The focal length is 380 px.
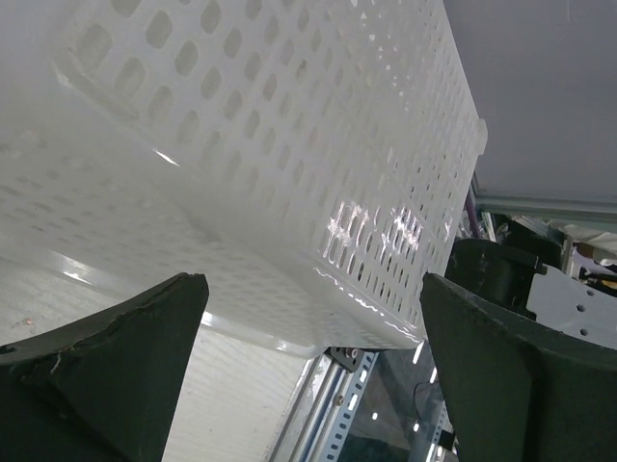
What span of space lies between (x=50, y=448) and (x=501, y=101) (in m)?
0.59

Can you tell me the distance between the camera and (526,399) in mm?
75

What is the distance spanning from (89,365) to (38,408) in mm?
14

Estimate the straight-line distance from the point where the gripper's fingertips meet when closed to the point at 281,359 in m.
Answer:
0.18

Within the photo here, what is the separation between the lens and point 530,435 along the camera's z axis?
7.4cm

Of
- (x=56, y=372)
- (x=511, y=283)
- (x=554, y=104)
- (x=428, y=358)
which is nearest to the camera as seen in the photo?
(x=56, y=372)

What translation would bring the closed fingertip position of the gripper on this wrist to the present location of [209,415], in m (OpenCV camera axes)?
(-0.066, 0.102, 0.101)

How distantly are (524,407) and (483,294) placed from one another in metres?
0.24

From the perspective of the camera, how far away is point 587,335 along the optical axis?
27.6cm

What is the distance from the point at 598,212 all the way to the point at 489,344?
63.0 centimetres

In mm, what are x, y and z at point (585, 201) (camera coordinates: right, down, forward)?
(433, -52, 585)

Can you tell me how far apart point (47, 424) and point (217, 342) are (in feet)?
0.61

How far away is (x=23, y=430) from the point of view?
0.06 meters

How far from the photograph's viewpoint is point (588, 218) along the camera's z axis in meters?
0.59

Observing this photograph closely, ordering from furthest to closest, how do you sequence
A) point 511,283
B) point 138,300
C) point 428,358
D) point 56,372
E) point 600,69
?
1. point 428,358
2. point 600,69
3. point 511,283
4. point 138,300
5. point 56,372

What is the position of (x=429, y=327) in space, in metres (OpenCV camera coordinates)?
(0.044, 0.034, 0.138)

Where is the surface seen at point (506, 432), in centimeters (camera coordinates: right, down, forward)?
(4.4, 4.4, 8.3)

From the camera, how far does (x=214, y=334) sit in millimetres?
245

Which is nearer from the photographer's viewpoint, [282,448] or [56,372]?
[56,372]

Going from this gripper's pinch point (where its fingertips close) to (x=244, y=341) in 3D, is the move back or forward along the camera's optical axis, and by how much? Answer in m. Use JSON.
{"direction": "forward", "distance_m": 0.117}

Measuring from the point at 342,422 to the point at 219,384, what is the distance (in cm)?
20.0

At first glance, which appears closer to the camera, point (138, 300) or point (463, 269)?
point (138, 300)

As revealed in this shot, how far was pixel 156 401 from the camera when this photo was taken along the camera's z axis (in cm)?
10.9

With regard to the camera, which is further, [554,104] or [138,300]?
[554,104]

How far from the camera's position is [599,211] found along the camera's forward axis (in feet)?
1.88

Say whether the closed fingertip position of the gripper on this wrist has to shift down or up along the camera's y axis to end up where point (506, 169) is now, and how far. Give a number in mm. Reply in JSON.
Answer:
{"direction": "up", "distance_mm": 124}

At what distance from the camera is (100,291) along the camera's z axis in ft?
0.61
